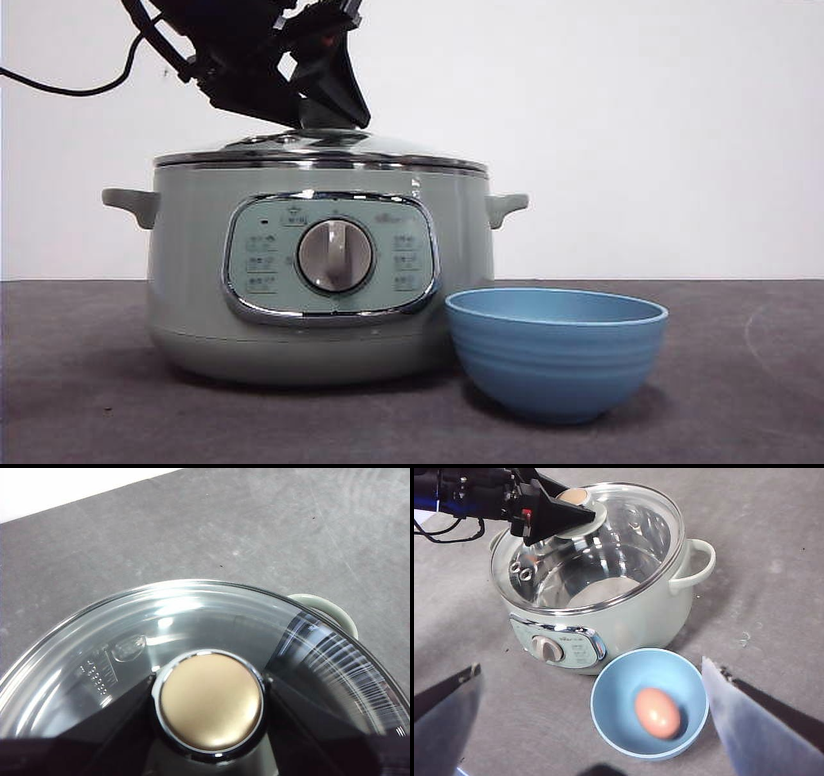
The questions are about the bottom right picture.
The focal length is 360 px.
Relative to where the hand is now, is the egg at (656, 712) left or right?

For the egg at (656, 712), it's right.

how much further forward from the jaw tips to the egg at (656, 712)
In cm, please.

Still 19cm.

